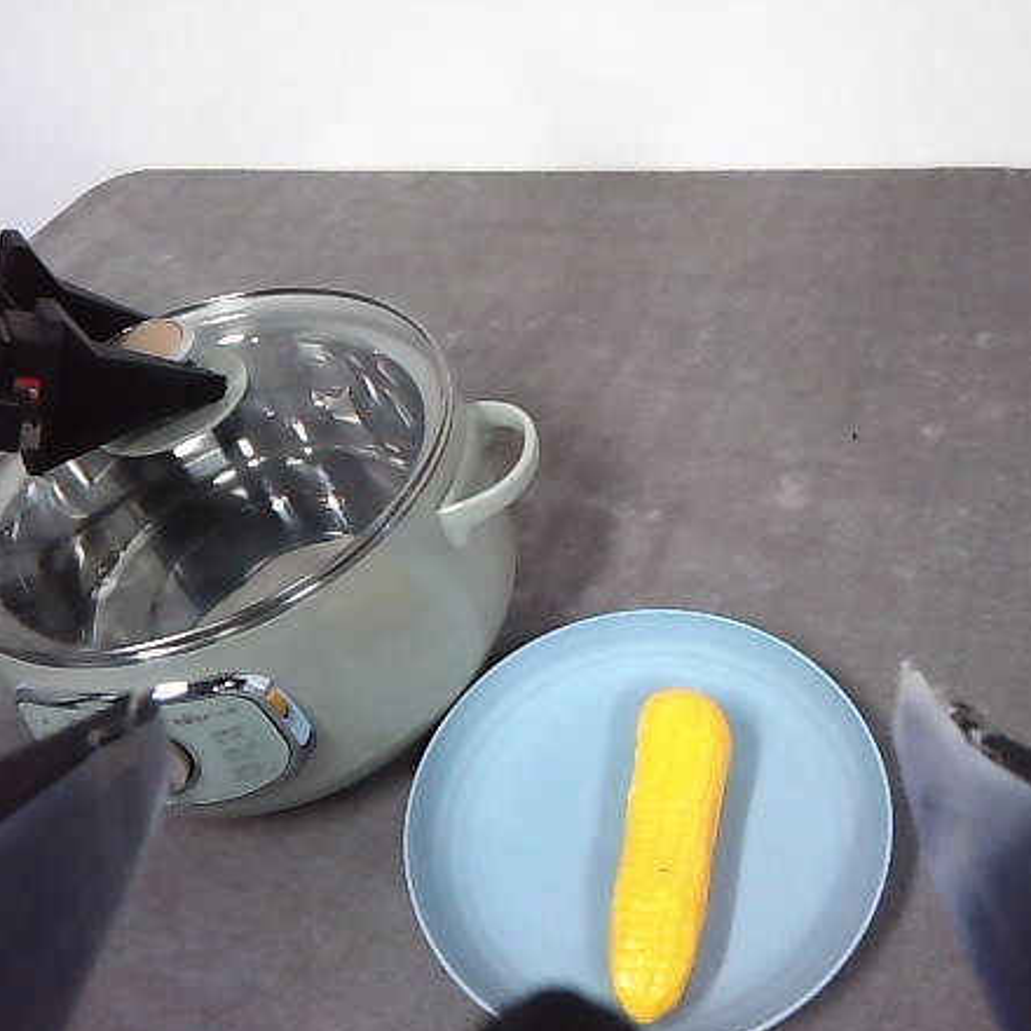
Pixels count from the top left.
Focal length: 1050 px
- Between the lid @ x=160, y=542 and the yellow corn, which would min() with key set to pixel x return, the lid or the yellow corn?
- the lid
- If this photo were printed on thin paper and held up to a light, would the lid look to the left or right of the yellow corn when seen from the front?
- left
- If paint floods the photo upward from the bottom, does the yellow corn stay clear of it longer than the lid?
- no
